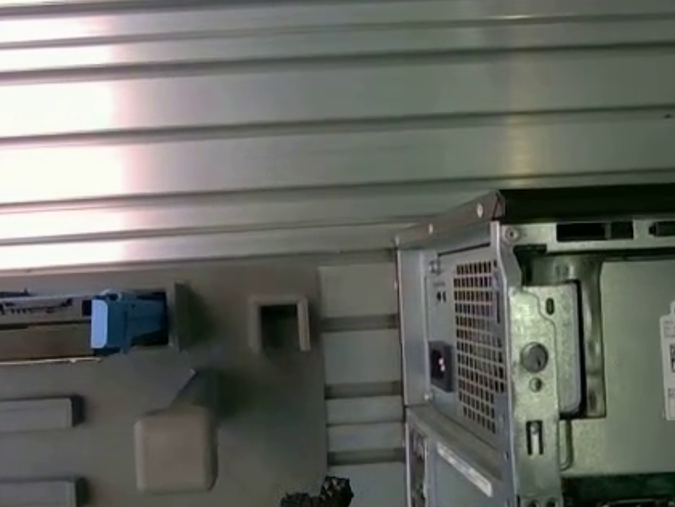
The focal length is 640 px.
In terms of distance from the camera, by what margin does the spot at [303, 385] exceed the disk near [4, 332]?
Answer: My estimate is 159 mm.
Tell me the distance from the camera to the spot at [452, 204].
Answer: It's 392 mm away.
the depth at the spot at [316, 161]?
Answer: 384 mm, roughly.
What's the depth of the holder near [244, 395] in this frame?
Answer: Roughly 364 mm.
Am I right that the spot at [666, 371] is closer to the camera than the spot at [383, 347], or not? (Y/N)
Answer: Y
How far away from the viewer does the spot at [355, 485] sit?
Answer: Around 375 mm.
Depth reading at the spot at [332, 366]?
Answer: Somewhere near 378 mm.
